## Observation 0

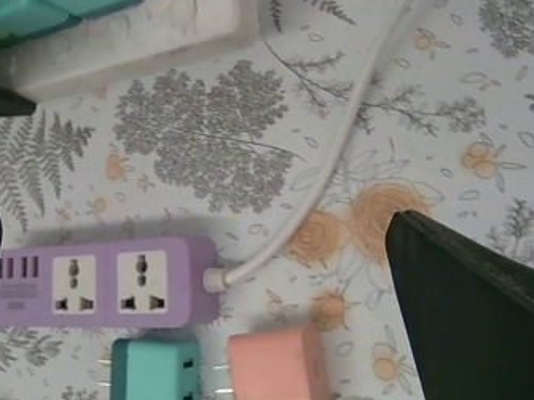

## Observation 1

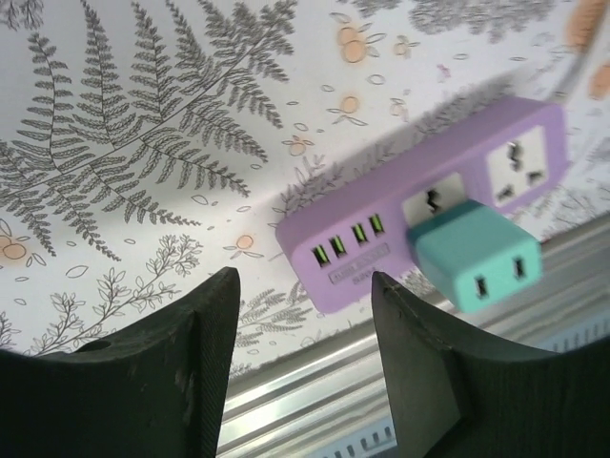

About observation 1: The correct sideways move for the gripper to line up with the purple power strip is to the right.
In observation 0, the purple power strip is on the left.
